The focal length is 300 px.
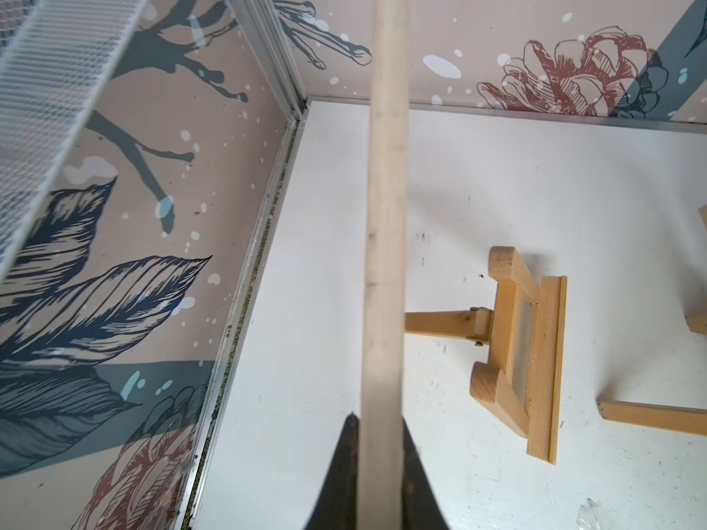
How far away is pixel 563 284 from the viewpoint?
33.7 cm

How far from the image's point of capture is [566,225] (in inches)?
16.03

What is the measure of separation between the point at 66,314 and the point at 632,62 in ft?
2.382

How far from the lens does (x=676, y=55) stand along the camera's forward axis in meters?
0.365

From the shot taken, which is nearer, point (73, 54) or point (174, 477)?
point (73, 54)

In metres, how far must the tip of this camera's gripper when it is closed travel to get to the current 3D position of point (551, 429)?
0.311

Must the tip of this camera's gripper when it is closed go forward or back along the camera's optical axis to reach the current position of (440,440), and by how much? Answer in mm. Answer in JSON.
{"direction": "forward", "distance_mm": 269}

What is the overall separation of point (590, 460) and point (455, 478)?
158 millimetres

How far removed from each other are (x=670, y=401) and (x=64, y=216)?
0.662m

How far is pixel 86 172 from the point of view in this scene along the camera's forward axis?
0.937 ft

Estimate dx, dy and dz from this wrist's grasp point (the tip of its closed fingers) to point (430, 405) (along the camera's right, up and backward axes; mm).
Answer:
(93, -118, -281)

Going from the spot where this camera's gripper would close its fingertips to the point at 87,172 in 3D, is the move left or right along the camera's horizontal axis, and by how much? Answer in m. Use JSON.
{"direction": "left", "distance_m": 0.246}

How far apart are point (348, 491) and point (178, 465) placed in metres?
0.509

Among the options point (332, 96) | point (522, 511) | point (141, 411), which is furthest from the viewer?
point (332, 96)

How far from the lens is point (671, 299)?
0.361 metres

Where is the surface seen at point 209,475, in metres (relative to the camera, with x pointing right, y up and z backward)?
(-0.186, -0.258, -0.409)

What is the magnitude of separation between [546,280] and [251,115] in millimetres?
492

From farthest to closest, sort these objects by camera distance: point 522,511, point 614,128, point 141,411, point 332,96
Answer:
point 332,96 > point 614,128 > point 141,411 > point 522,511

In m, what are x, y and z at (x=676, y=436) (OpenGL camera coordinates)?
(0.378, -0.188, -0.326)

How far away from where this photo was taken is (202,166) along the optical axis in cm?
41.3

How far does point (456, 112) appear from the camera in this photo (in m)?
0.493

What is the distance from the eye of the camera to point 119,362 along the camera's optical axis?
0.345 metres

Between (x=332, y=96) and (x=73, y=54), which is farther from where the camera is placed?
(x=332, y=96)

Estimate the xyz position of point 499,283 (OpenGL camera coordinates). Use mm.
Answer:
(100, -12, -197)

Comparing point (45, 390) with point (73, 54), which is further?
point (45, 390)

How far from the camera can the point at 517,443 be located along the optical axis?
1.149 ft

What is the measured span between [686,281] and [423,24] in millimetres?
481
